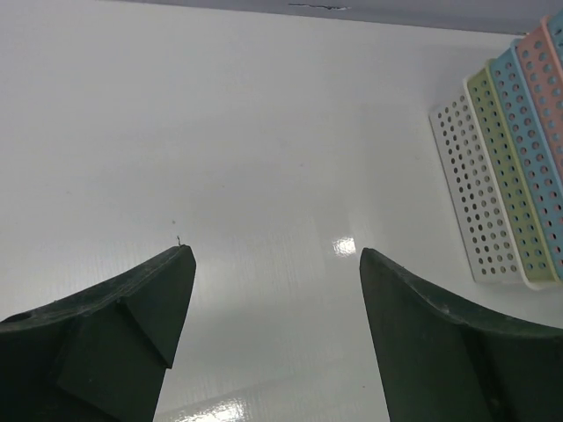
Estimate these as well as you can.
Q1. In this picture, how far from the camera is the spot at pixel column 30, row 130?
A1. About 36.2 cm from the camera.

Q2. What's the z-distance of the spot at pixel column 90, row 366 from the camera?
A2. Approximately 6.8 cm.

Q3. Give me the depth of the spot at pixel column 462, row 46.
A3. I'd estimate 61.7 cm.

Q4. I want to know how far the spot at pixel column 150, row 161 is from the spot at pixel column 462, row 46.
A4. 58.4 cm or so.

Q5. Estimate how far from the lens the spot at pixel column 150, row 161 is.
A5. Looks like 39.0 cm.

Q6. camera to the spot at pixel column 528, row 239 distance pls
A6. It's about 39.9 cm away.

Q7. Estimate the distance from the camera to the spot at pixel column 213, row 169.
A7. The depth is 40.9 cm.

